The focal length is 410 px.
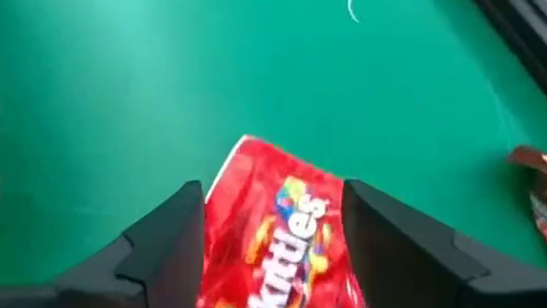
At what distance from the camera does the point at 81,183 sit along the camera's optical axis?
0.533 feet

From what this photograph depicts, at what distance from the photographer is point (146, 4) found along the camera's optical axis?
20.6 centimetres

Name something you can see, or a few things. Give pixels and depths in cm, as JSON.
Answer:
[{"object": "green felt mat", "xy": [207, 39], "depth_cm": 20.3}, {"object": "glossy red crinkled candy packet", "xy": [289, 258], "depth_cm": 15.3}]

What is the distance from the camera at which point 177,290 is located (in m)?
0.074

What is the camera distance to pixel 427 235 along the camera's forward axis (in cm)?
7.6

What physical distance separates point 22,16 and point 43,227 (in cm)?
11.2

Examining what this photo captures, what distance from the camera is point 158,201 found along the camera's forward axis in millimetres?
165

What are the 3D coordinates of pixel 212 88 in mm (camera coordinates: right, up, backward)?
(-29, 32, -191)

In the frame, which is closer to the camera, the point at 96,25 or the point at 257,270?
the point at 257,270

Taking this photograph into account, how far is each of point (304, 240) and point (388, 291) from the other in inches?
2.87

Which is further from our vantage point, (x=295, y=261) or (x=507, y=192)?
(x=507, y=192)

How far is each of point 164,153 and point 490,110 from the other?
0.161 metres

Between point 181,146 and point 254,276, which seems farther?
point 181,146

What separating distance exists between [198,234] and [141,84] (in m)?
0.116

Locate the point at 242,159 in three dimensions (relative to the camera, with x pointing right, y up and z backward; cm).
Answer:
(-1.3, -0.2, -16.8)

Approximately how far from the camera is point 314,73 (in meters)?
0.204

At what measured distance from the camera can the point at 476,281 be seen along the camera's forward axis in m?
0.062

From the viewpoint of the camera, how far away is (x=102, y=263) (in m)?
0.062
